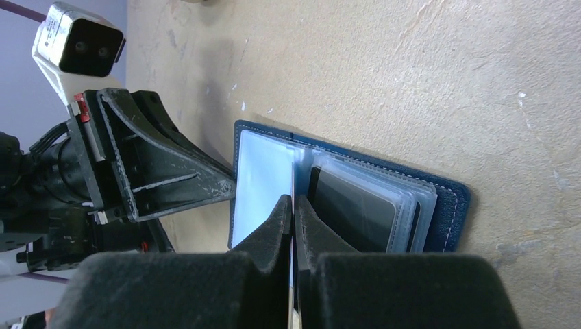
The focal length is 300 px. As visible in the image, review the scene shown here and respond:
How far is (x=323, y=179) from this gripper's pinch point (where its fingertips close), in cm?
1.8

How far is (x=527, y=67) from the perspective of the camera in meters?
0.091

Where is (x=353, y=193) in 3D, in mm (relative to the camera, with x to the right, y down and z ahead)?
(26, 11, 133)

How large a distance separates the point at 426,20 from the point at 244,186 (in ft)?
0.472

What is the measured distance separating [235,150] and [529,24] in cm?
18.2

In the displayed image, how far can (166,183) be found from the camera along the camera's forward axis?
221 mm

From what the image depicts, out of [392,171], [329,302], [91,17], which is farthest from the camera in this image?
[91,17]

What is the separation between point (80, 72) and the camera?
22.5 centimetres

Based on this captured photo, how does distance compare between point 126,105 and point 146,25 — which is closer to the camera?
point 126,105

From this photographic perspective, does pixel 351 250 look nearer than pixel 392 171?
Yes

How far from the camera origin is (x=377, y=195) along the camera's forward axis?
123 millimetres

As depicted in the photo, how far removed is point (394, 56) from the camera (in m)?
0.126

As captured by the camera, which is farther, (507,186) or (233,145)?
(233,145)

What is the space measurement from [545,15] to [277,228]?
10.3cm

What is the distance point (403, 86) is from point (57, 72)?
240 mm

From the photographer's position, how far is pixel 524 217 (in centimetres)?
9.4

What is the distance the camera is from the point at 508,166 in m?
0.096

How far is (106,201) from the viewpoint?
8.50 inches

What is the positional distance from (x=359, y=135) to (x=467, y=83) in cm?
5.1

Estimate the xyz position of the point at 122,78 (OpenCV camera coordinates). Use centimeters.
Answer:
(-35.9, -18.8, 60.8)

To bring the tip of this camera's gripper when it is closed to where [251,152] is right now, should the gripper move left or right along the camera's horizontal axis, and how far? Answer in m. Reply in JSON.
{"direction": "left", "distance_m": 0.028}

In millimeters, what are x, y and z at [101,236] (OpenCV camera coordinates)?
(-284, 97, 429)

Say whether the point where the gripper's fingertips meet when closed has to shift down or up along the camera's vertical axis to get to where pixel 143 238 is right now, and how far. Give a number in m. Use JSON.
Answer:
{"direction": "down", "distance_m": 0.093}

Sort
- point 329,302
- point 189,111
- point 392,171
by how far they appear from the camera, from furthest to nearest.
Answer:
point 189,111 > point 392,171 > point 329,302

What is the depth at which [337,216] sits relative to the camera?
0.465 feet

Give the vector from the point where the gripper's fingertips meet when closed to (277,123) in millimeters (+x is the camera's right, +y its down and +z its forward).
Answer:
(-10, -46, 46)

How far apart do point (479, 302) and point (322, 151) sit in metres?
0.131
